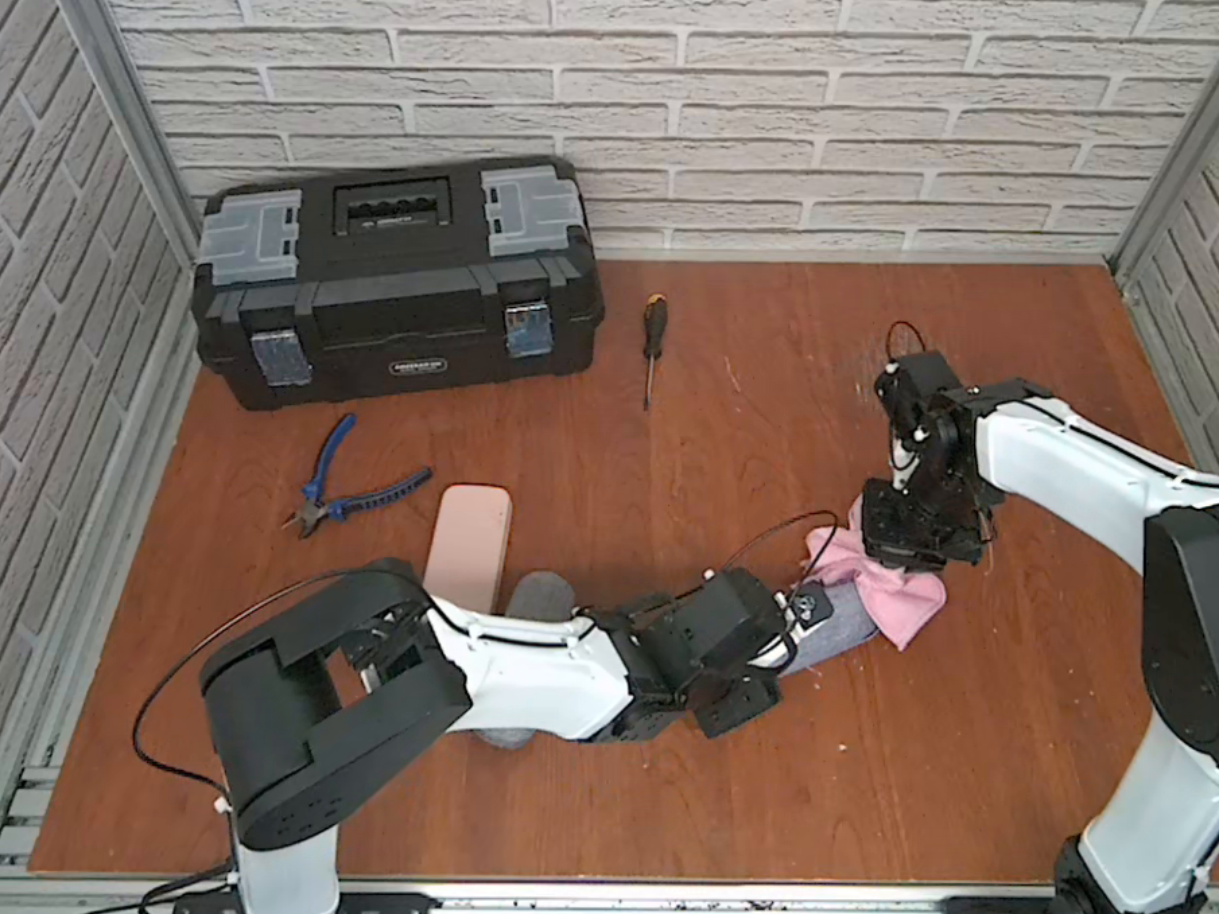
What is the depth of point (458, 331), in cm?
100.0
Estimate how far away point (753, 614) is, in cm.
68.3
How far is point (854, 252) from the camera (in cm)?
127.2
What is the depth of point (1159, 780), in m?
0.579
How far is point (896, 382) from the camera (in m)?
0.820
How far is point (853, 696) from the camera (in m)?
0.887
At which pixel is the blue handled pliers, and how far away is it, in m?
(314, 510), 0.983 m
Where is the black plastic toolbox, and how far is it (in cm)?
(477, 272), 97.1 cm
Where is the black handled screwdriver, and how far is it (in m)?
(655, 311), 1.149 m
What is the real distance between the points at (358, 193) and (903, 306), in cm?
65.2
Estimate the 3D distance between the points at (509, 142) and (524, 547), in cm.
47.3
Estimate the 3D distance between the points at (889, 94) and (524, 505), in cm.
60.6
